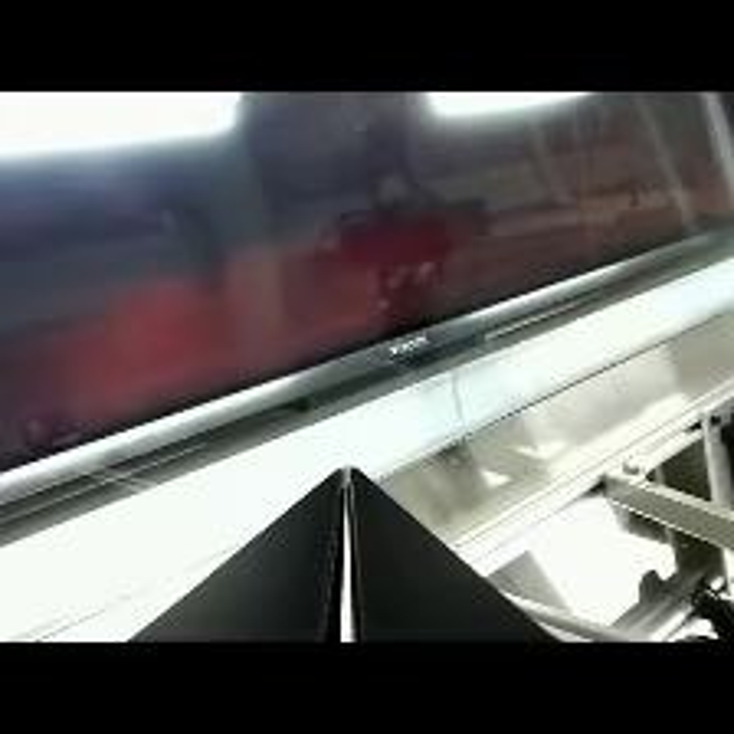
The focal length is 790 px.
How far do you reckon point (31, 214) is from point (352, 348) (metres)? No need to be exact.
0.17 m
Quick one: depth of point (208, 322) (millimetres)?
371 mm
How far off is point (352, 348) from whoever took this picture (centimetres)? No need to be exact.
42 cm
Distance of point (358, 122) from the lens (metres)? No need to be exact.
0.41 m
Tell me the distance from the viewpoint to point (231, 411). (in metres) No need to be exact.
0.38 m
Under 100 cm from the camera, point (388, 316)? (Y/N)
Y
